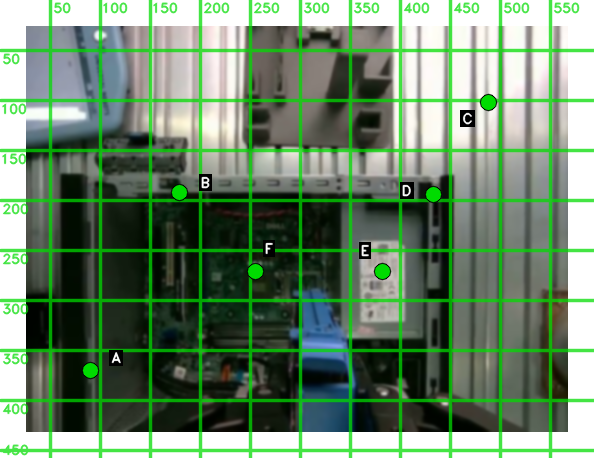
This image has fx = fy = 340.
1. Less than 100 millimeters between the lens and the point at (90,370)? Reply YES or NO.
NO
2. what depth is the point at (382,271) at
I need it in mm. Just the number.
319
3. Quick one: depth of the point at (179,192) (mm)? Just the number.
303
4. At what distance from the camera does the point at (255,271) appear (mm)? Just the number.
459
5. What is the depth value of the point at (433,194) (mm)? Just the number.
309
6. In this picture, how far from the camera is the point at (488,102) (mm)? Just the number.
475
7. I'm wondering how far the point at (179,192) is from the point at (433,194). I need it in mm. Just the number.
233
